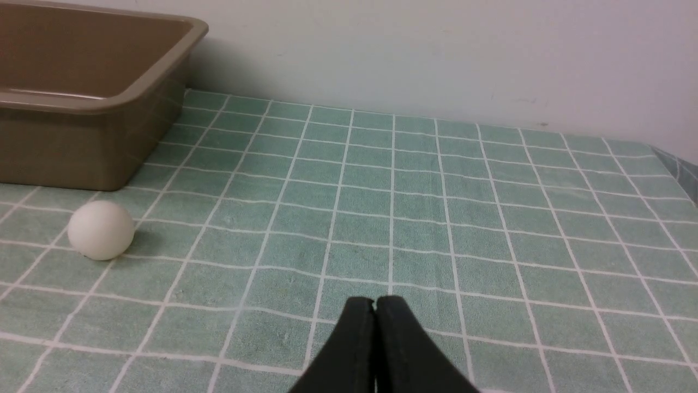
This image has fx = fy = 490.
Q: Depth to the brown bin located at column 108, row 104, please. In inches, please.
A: Around 13.3 inches.
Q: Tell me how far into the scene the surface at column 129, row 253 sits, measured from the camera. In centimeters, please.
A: I'd say 35.0 centimeters.
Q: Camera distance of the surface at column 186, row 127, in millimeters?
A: The depth is 511 millimeters.
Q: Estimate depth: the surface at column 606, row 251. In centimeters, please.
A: It's roughly 40.2 centimeters from the lens.
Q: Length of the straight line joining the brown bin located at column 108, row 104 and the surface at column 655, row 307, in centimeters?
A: Roughly 40.8 centimeters in a straight line.
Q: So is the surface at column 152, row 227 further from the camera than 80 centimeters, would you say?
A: nope
